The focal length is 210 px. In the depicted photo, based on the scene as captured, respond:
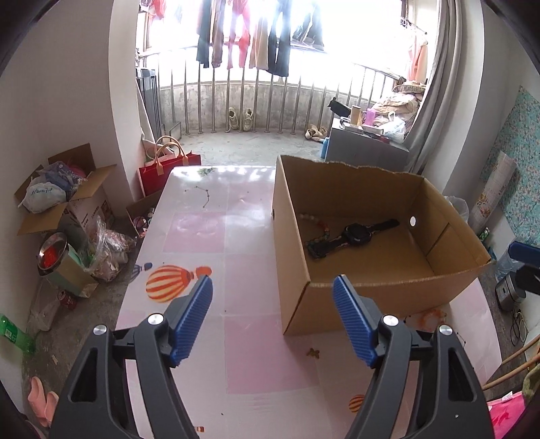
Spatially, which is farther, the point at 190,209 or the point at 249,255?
the point at 190,209

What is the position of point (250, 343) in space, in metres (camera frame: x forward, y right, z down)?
(0.202, -0.022, 0.126)

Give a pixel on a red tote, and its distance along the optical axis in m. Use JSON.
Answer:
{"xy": [165, 169], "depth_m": 0.958}

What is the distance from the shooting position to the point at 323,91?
1.82 meters

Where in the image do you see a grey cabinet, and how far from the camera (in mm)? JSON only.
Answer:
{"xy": [365, 145], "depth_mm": 1150}

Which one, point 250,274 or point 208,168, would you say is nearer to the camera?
point 250,274

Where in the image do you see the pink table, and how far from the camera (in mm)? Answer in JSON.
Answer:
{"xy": [250, 355], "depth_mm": 191}

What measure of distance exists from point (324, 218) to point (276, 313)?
0.20 metres

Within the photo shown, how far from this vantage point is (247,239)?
315 millimetres

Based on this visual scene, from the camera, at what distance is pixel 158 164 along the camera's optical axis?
0.92m

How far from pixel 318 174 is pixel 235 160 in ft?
4.44

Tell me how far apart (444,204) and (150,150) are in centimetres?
129.1

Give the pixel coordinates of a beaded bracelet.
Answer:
(322, 230)

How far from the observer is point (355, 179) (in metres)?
0.32

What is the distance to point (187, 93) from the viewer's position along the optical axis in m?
1.67

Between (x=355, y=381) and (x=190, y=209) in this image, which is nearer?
(x=355, y=381)

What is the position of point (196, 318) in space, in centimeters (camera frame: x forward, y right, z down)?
(8.7, -3.5, 4.2)

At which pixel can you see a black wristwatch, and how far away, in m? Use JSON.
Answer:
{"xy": [354, 235], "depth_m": 0.320}

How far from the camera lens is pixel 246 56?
4.483 feet

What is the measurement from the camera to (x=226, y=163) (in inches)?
59.04

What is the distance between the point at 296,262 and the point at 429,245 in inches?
12.34

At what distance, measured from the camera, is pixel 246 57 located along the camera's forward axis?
1372 millimetres

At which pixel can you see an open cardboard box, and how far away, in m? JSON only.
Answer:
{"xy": [395, 299], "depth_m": 0.162}
